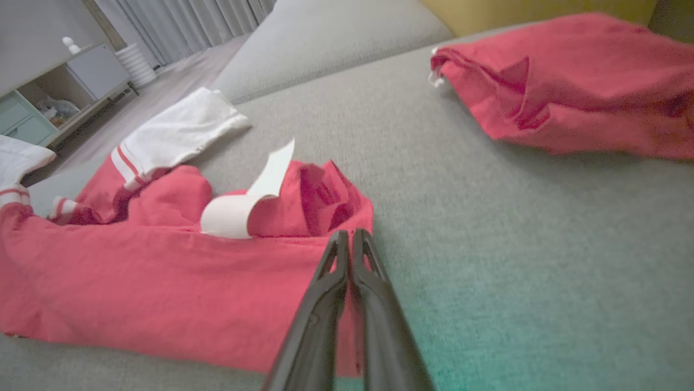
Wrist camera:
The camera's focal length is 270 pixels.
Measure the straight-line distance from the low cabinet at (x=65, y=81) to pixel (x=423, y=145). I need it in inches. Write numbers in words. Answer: one hundred eighteen inches
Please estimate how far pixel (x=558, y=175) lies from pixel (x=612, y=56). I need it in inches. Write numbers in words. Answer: three inches
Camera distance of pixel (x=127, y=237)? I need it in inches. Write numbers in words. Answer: six inches
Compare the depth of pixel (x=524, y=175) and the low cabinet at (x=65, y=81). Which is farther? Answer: the low cabinet at (x=65, y=81)
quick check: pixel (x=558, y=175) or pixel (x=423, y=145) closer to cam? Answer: pixel (x=558, y=175)
